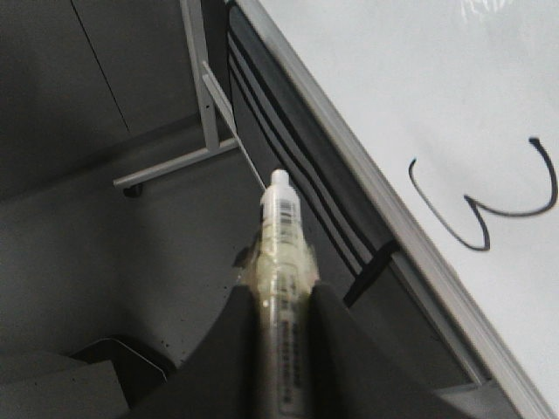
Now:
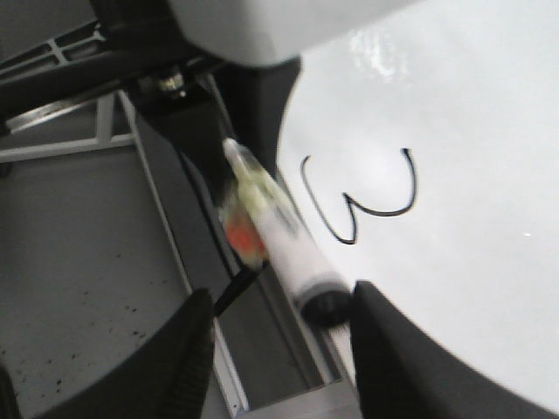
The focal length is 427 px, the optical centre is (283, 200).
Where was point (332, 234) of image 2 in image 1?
[459, 241]
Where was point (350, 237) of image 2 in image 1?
[482, 244]
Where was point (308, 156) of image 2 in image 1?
[414, 160]
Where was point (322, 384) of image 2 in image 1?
[473, 383]
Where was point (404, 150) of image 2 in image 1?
[533, 140]
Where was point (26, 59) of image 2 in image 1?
moved
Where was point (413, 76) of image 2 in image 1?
[530, 48]
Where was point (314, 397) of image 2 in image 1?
[466, 397]
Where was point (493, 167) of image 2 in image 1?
out of view
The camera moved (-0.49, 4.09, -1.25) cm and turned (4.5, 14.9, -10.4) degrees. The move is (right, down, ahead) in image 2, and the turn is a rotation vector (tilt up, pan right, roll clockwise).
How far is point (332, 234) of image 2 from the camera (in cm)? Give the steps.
Match in image 1: (459, 241)
Lens distortion: small
Corrected for the turn = (459, 241) rotated by (-4.5, -14.9, 10.4) degrees = (329, 291)
Shift in y = 291 - 234 = 57 px
Pixels from centre = 291 - 200 = 91 px
Depth = (focal length * move down - pixels from centre * move ahead) / shift = (427 * 4.09 - 91 * (-1.25)) / 57 = (1746.43 - (-113.75)) / 57 = 1860.18 / 57 = 32.6 cm
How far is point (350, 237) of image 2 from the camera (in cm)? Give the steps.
Match in image 1: (482, 244)
Lens distortion: small
Corrected for the turn = (482, 244) rotated by (-4.5, -14.9, 10.4) degrees = (348, 297)
Shift in y = 297 - 237 = 60 px
Pixels from centre = 297 - 200 = 97 px
Depth = (focal length * move down - pixels from centre * move ahead) / shift = (427 * 4.09 - 97 * (-1.25)) / 60 = (1746.43 - (-121.25)) / 60 = 1867.68 / 60 = 31.1 cm
